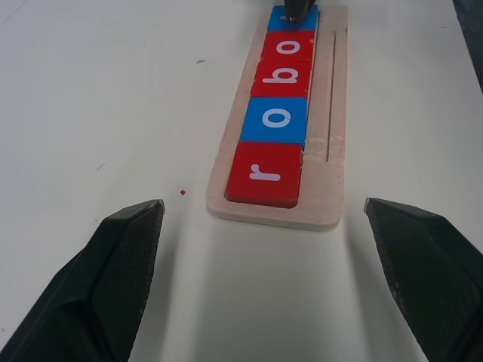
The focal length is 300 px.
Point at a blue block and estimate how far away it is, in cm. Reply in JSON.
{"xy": [274, 120], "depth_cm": 13.8}
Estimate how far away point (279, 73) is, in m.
0.157
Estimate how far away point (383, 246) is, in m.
0.096
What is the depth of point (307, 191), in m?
0.121
